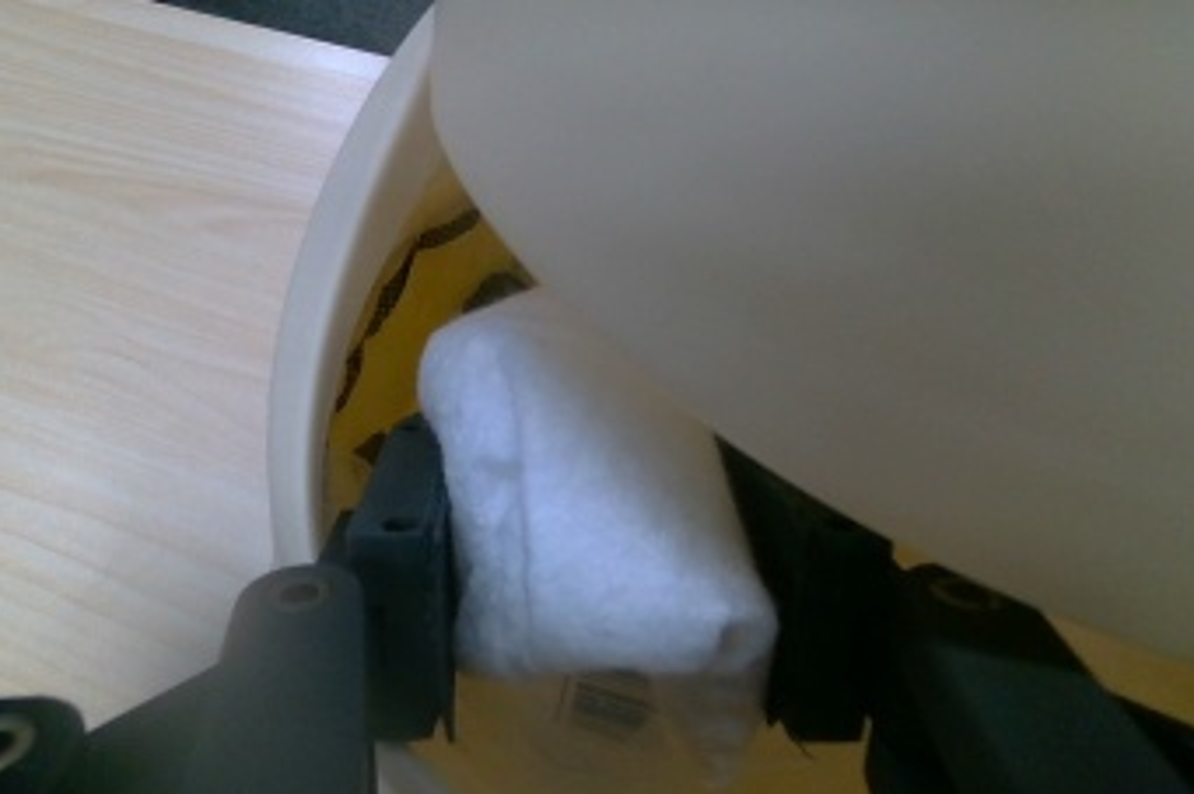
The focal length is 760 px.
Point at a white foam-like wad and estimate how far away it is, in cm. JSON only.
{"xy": [593, 508], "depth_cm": 8.1}
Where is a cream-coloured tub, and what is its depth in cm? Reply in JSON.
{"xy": [320, 348], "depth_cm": 9.6}
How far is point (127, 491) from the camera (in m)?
0.240
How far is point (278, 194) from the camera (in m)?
0.298
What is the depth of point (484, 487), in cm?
8.3
